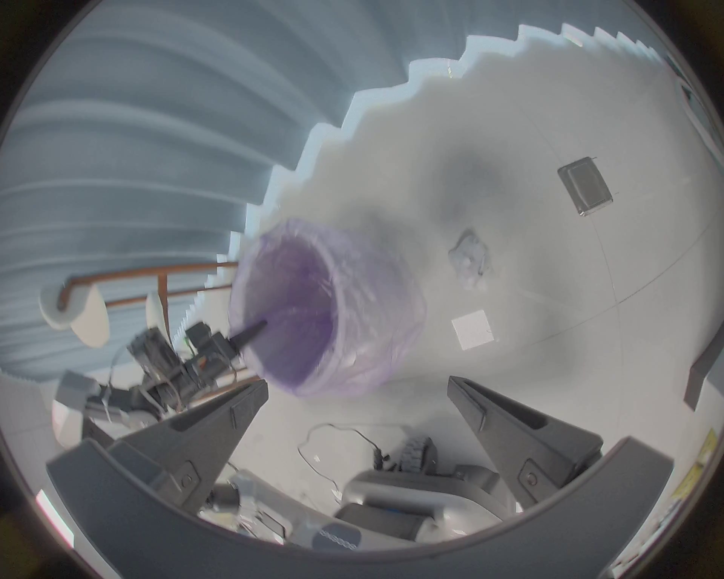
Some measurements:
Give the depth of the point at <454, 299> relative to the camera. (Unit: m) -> 0.424 meters
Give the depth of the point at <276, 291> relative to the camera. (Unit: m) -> 0.317 meters
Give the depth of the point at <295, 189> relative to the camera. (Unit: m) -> 0.609 meters
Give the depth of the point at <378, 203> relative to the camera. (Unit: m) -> 0.486 meters
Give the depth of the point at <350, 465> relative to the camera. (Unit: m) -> 0.647 meters
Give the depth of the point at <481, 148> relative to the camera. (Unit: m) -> 0.348 meters
